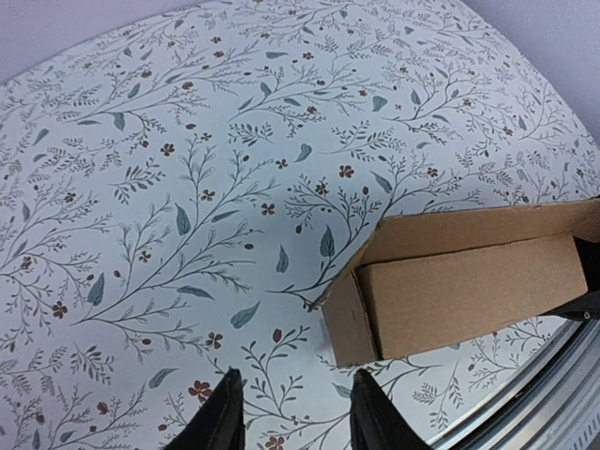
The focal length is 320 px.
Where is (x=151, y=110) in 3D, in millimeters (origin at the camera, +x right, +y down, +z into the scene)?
(-181, -137, 354)

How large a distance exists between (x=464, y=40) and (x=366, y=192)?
0.432 metres

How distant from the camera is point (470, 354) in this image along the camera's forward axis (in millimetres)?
262

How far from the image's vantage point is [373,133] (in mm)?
360

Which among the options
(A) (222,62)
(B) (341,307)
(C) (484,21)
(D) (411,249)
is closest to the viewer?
(D) (411,249)

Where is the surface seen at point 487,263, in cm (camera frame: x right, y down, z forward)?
(11.1, 2.5, 16.2)

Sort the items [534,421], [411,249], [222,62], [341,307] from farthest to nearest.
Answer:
[222,62], [534,421], [341,307], [411,249]

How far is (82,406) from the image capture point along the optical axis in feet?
0.702

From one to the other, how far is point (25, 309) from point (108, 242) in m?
0.126

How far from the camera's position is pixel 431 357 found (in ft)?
0.852

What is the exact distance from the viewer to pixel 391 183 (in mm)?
333

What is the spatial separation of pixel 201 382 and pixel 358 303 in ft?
0.549

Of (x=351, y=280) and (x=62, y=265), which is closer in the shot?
(x=351, y=280)

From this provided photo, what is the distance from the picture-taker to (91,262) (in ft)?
0.892

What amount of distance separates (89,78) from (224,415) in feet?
1.643

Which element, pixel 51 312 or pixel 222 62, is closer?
pixel 51 312

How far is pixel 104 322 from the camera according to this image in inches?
9.84

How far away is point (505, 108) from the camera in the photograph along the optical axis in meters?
0.415

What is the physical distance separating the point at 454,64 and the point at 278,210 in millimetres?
399

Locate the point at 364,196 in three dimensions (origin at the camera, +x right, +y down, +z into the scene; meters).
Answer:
(0.069, -0.025, 0.323)

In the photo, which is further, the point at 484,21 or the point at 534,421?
the point at 484,21

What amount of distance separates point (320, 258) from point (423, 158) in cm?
17.6

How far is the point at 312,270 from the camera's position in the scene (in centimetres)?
28.7
